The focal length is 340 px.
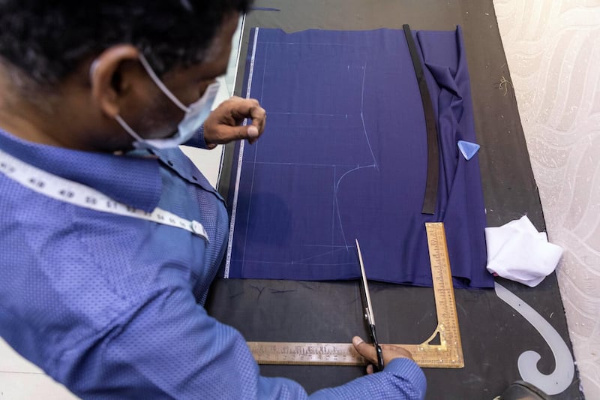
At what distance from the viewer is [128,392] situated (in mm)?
496

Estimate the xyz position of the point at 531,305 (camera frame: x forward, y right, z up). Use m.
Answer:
(0.96, 0.65, -0.29)

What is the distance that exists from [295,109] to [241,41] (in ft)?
1.49

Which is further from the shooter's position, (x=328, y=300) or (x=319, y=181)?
(x=319, y=181)

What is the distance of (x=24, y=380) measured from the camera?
1.11 meters

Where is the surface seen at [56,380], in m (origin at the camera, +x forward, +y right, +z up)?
(0.48, -0.34, -0.25)

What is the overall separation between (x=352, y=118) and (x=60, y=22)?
3.40 feet

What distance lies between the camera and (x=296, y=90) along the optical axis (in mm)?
1345

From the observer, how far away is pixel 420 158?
119cm

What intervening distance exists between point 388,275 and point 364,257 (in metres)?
0.09

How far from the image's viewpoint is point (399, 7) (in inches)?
62.5

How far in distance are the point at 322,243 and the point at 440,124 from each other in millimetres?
619

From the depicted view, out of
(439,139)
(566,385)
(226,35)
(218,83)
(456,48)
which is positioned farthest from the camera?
(456,48)

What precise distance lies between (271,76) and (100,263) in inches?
43.4

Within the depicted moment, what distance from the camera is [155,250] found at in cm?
54

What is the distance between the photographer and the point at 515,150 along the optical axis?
1.20 meters

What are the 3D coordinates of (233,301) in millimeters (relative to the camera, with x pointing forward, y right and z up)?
(965, -187, -285)

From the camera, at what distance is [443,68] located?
1.33 m

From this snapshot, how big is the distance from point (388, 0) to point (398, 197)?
1.05m

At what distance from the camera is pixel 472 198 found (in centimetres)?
112

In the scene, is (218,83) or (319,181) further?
(319,181)

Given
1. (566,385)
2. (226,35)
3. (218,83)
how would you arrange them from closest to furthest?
(226,35) < (218,83) < (566,385)

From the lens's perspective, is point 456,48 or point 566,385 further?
point 456,48
